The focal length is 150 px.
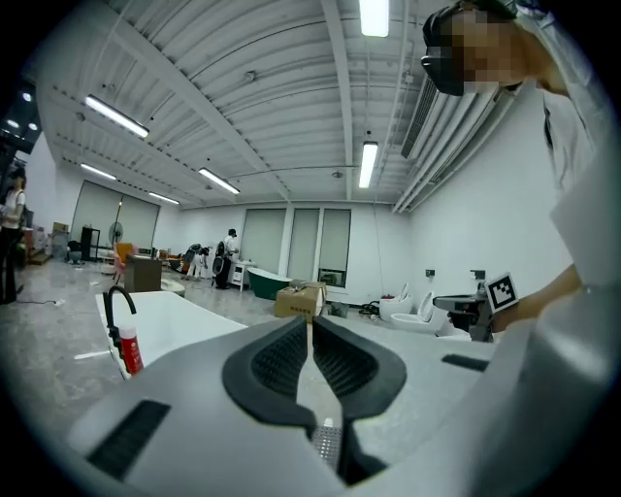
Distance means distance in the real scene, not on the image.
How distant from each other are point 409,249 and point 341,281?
1993 millimetres

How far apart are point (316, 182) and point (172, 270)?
594.8 centimetres

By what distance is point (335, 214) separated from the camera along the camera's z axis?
4031 millimetres

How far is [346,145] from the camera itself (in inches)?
70.45

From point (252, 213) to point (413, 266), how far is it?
194.52 inches

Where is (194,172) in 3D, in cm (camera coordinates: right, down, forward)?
(-285.0, -185.6, 289.0)

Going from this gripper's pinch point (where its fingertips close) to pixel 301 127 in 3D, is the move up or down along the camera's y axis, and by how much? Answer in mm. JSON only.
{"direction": "up", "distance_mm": 1768}

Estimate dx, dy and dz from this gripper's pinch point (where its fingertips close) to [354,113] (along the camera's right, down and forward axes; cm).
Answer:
(57.0, -173.1, 130.9)

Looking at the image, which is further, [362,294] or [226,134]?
[362,294]

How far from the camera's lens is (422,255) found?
2.664 m

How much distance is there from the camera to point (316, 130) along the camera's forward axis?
1810mm

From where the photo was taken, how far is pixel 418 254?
2855 millimetres

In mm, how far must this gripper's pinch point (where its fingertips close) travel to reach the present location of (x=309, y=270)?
4007

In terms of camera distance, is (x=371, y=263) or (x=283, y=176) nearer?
(x=283, y=176)

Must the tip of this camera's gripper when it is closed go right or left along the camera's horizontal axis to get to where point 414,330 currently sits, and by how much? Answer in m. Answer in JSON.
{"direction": "right", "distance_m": 1.385}

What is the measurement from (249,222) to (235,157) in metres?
2.427

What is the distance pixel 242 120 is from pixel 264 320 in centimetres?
313.0

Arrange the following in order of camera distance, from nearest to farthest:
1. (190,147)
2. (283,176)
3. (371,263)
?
1. (190,147)
2. (283,176)
3. (371,263)

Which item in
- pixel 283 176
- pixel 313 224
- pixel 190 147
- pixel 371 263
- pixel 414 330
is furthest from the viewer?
pixel 313 224

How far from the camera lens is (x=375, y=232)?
3629mm

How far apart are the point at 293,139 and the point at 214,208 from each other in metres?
4.415

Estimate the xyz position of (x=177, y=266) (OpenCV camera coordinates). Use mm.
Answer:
(-4919, 754, 4380)

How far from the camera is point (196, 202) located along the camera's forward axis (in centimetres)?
445.5

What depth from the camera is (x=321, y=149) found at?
220.3 cm

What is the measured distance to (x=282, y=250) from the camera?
13.686ft

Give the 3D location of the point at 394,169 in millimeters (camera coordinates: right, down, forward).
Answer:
(1648, -1482, 2394)

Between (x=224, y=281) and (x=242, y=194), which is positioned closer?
(x=224, y=281)
